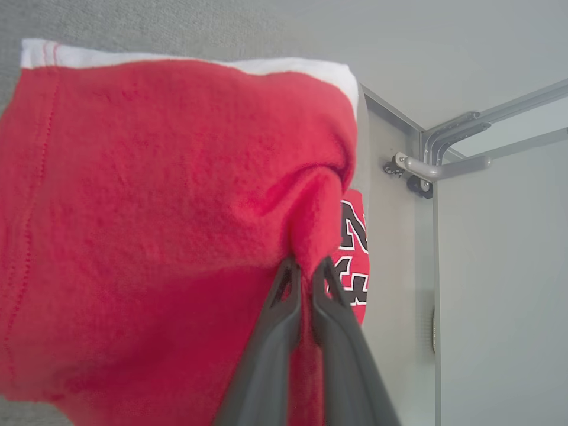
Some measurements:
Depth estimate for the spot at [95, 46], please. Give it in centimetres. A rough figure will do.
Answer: ~17 centimetres
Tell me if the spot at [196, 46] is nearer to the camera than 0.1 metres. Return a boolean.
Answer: False
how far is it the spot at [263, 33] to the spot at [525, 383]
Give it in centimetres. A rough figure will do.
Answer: ~69 centimetres
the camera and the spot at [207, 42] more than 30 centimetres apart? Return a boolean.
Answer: False
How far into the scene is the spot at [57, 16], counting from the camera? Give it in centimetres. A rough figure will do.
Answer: ~16 centimetres
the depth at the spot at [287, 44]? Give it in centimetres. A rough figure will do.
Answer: ~27 centimetres
